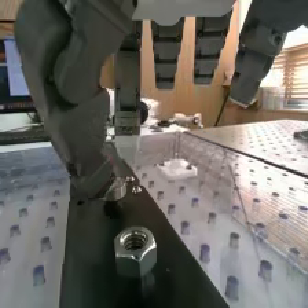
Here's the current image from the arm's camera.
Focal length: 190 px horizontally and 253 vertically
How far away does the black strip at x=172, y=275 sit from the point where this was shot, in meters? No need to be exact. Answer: Its depth is about 0.09 meters.
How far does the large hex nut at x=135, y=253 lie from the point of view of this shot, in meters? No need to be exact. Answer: 0.08 meters or so.
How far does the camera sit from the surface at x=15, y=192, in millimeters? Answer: About 200 millimeters.
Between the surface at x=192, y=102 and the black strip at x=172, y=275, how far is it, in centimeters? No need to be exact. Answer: ~300 centimeters
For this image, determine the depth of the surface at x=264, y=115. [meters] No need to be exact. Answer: 2.61 meters, roughly.
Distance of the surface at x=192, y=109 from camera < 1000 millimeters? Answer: no
